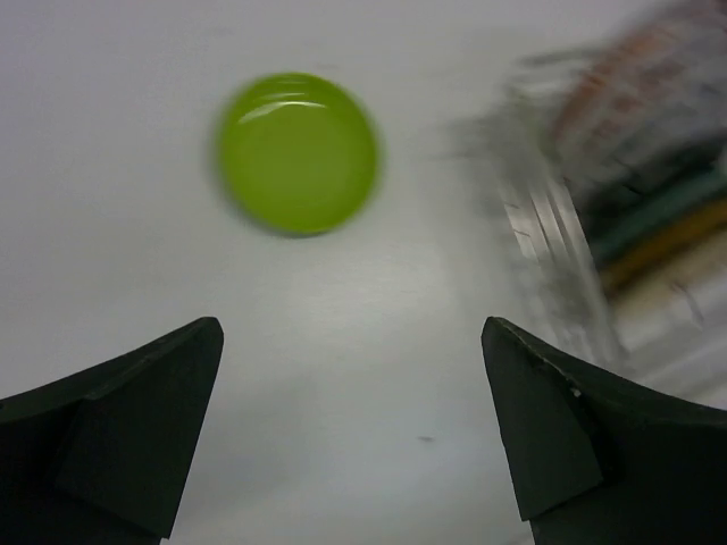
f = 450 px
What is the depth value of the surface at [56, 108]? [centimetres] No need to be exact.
37 cm
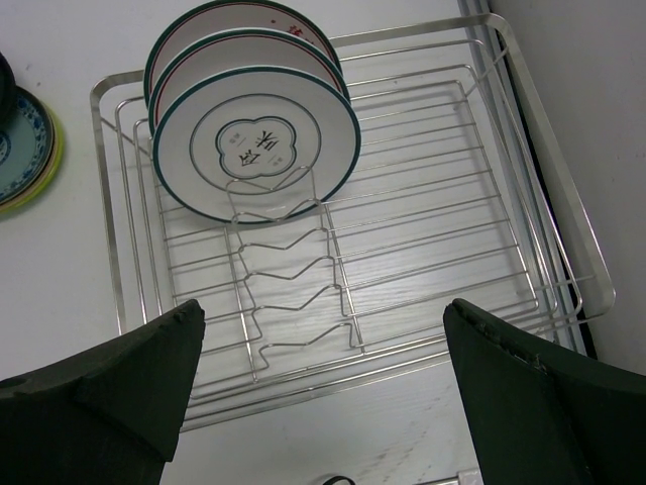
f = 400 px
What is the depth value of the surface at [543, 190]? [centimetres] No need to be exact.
48 cm
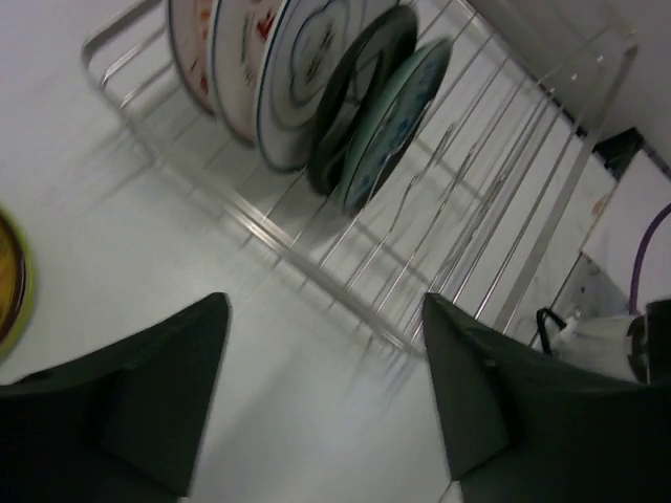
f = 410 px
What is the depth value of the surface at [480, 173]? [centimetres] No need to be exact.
44 cm
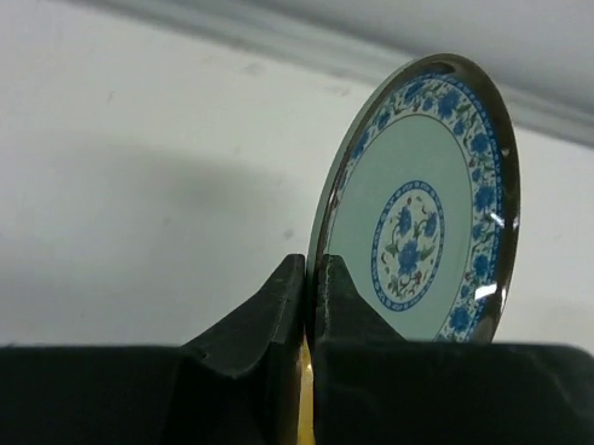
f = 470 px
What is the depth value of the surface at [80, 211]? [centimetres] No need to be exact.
36 cm
